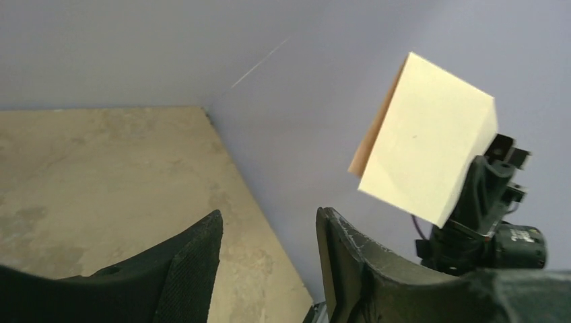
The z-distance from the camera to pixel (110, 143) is 60 cm.
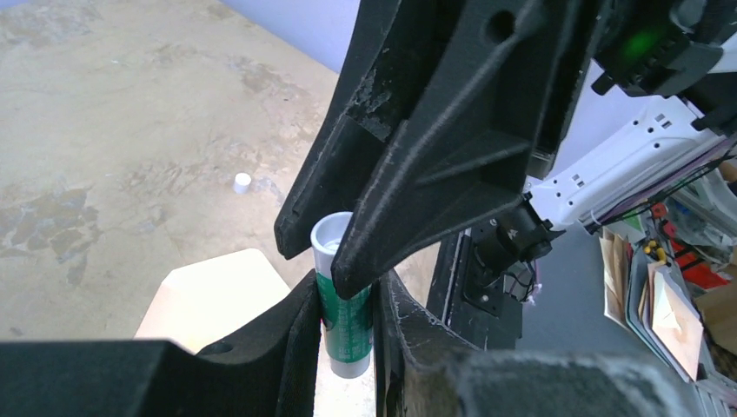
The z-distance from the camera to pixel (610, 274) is 75 cm.
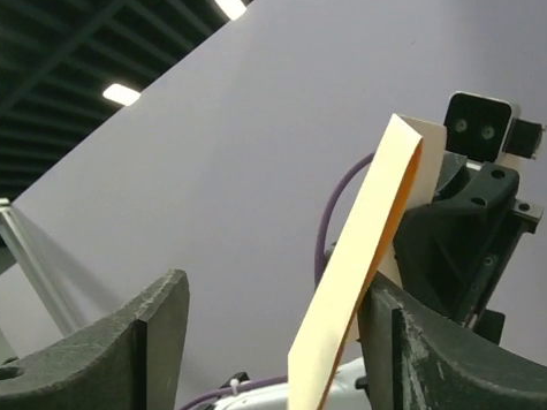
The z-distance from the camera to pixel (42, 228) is 94 cm.
